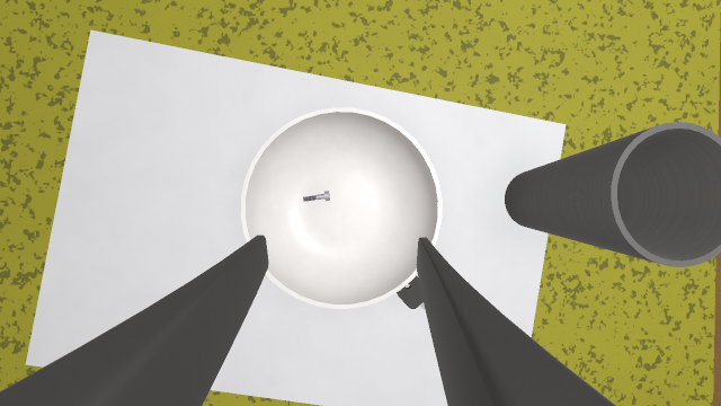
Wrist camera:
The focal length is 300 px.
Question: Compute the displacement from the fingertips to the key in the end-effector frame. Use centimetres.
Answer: 4.7 cm to the right / 9.1 cm down / 9.2 cm forward.

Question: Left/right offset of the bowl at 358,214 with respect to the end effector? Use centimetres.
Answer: 0.4 cm to the right.

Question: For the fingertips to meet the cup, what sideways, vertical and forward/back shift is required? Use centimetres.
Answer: 18.0 cm to the right / 0.3 cm up / 6.7 cm forward.

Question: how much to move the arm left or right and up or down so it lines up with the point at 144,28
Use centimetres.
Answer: 16.4 cm to the left / 10.8 cm up.

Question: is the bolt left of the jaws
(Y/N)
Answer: Y.

